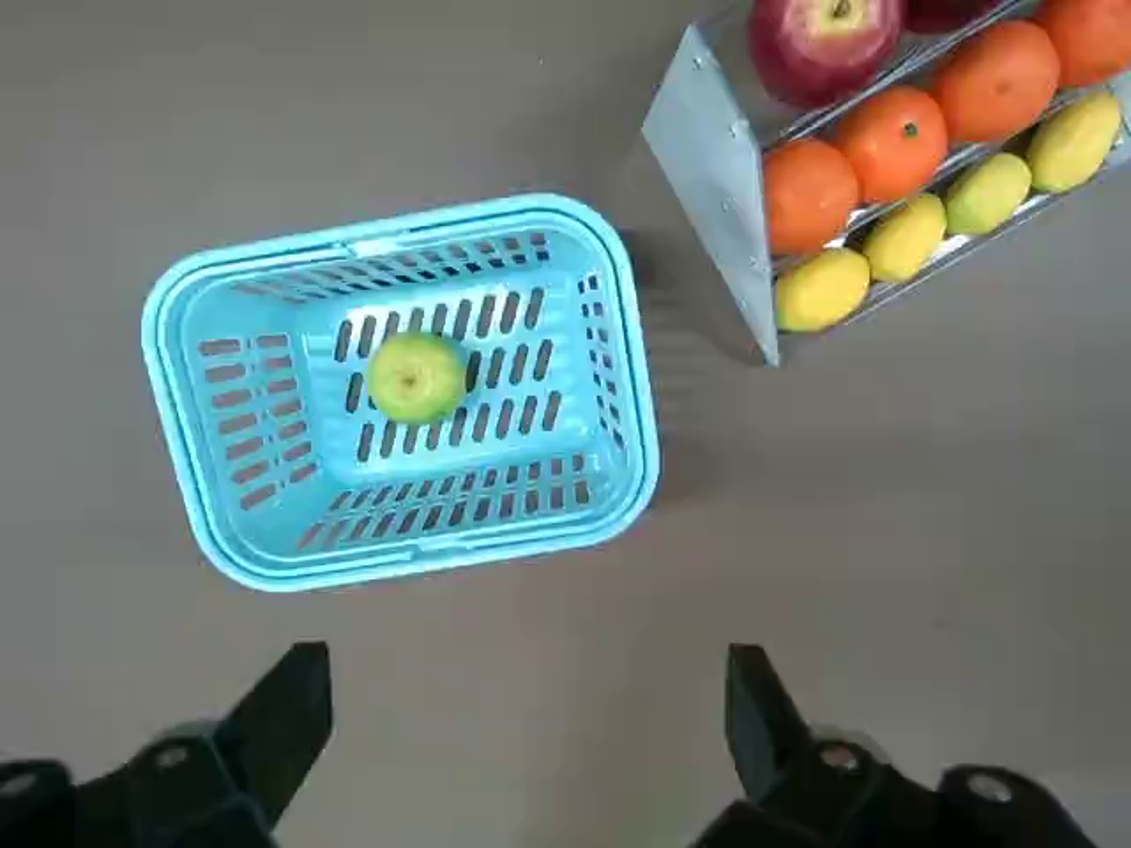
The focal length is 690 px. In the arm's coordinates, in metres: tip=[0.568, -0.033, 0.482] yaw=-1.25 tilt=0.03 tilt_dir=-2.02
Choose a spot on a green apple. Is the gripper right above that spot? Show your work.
Green apple: pixel (417, 378)
Where the gripper would land: (557, 412)
Offset right in the image: about -0.112 m
Offset up in the image: about 0.036 m
Image right, in the arm's axes = (cos(yaw), sin(yaw)) = (cos(-1.25), sin(-1.25)) = (0.315, -0.949)
Image up, in the arm's axes = (-sin(yaw), cos(yaw)) = (0.949, 0.315)
Move = offset right * image right + offset up * image up = -0.112 * (0.315, -0.949) + 0.036 * (0.949, 0.315) = (-0.001, 0.118) m
Goal = tip + move = (0.568, -0.033) + (-0.001, 0.118) = (0.567, 0.085) m
Distance to move = sqrt((-0.001)^2 + 0.118^2) = 0.118 m
Lined up (within 0.02 m)? 0.118 >= 0.02, so no
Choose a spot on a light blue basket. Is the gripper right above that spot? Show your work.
Light blue basket: pixel (380, 232)
Where the gripper would land: (557, 412)
Offset right in the image: about -0.108 m
Offset up in the image: about 0.137 m
Image right, in the arm's axes = (cos(yaw), sin(yaw)) = (cos(-1.25), sin(-1.25)) = (0.315, -0.949)
Image up, in the arm's axes = (-sin(yaw), cos(yaw)) = (0.949, 0.315)
Move = offset right * image right + offset up * image up = -0.108 * (0.315, -0.949) + 0.137 * (0.949, 0.315) = (0.096, 0.146) m
Goal = tip + move = (0.568, -0.033) + (0.096, 0.146) = (0.664, 0.113) m
Distance to move = sqrt(0.096^2 + 0.146^2) = 0.175 m
Lined up (within 0.02 m)? 0.175 >= 0.02, so no
